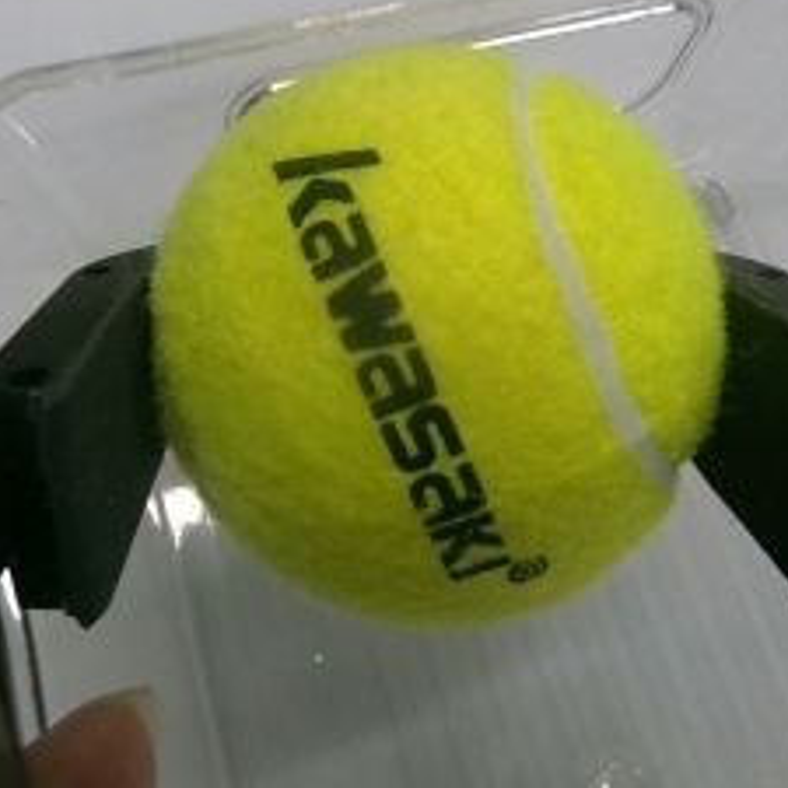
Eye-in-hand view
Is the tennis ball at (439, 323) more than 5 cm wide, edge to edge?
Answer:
yes
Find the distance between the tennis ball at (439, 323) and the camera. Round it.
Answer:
3 in
